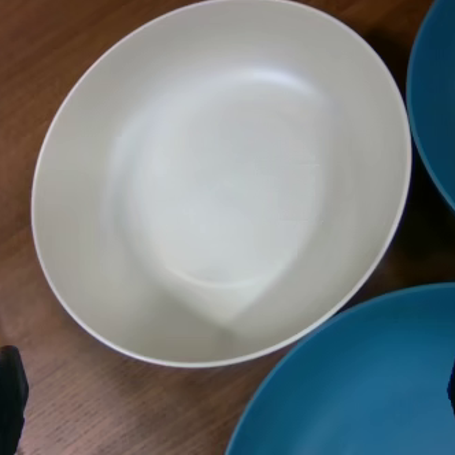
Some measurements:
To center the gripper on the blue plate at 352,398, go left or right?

Relative to my fingers, the blue plate at 352,398 is on my right.

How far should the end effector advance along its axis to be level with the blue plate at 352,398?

The remaining forward travel before the fingers are even with the blue plate at 352,398 is 0.079m.

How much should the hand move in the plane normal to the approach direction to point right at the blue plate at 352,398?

To line the gripper up with the blue plate at 352,398 in its own frame, it should move 0.048m right and 0.095m down.

